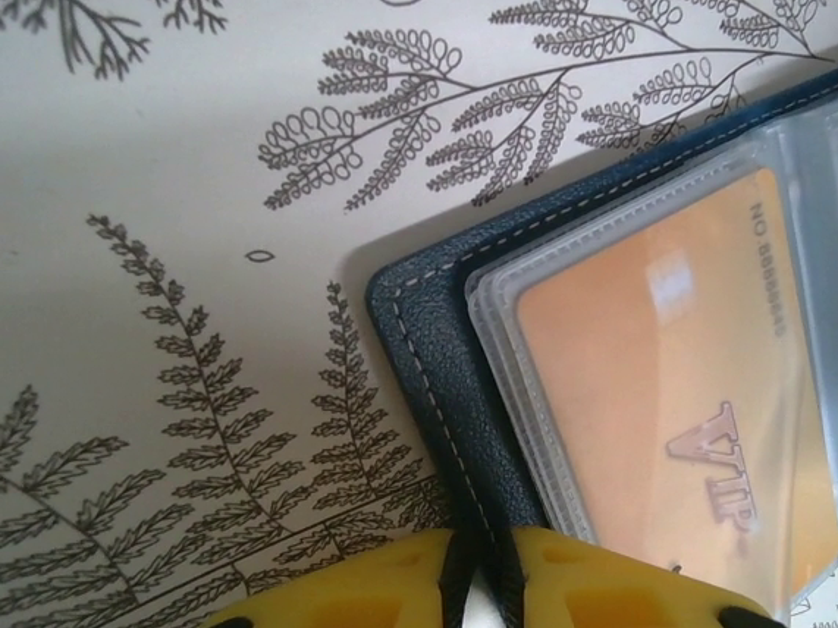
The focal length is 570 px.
gap fingertips the orange card marked VIP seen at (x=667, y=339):
4.5 centimeters.
